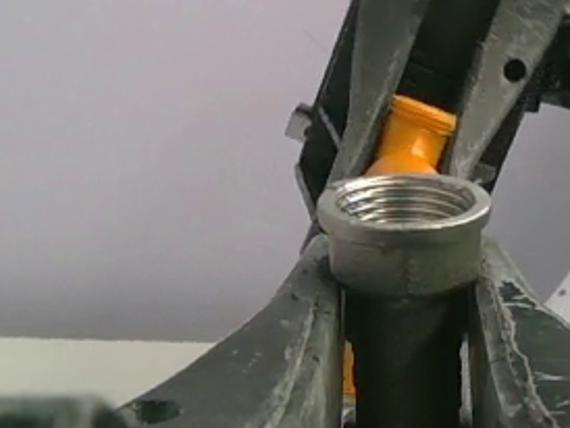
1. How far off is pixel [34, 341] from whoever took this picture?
88.0 cm
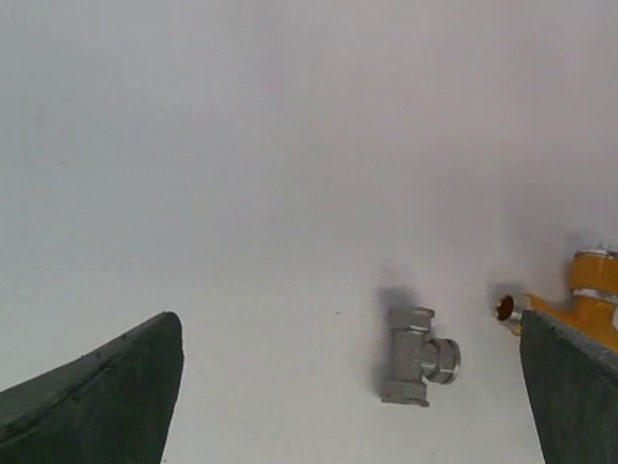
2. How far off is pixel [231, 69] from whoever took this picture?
32.3 cm
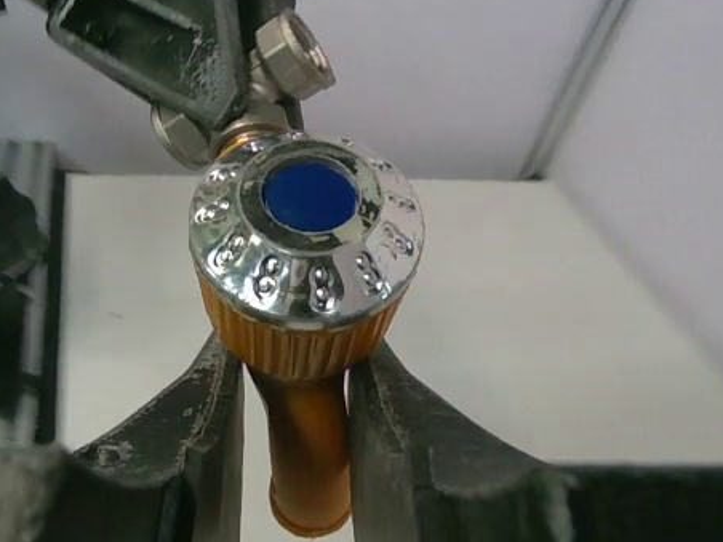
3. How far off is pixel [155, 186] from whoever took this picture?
74.2 cm
